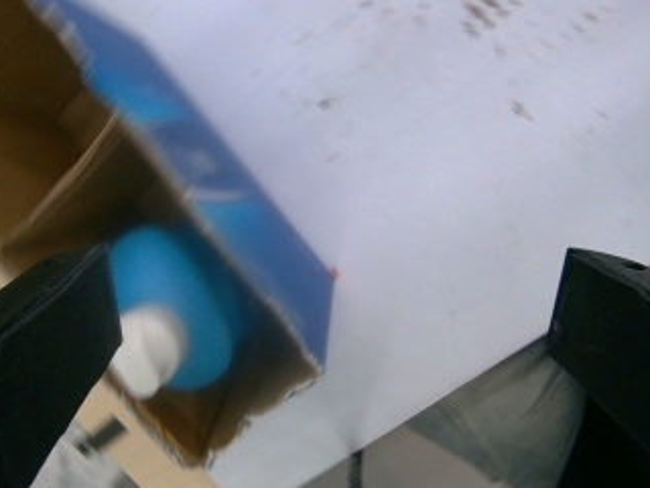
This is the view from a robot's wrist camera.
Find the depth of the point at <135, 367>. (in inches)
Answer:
Around 6.6 inches.
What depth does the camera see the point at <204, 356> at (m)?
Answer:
Around 0.198 metres.
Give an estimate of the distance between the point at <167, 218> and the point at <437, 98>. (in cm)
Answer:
Around 23.1 centimetres.
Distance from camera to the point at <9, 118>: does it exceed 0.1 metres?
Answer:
Yes.
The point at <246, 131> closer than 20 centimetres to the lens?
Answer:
No.
